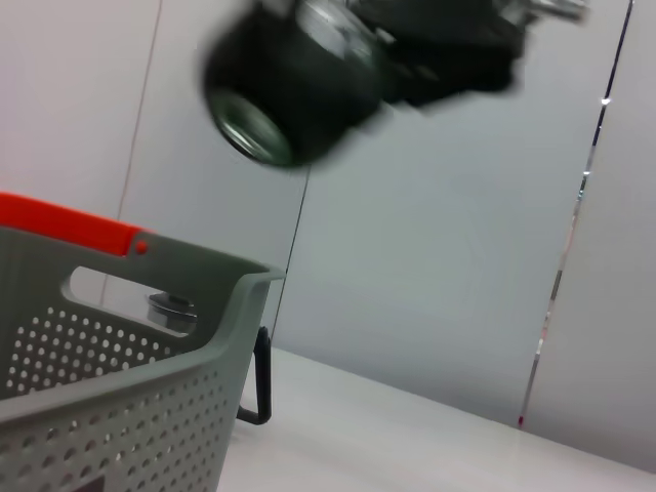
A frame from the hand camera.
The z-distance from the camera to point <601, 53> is 851 millimeters.
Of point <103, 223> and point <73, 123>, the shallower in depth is point <103, 223>.
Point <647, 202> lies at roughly 836 millimeters from the camera.
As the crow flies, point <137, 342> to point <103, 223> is 88 millimeters.
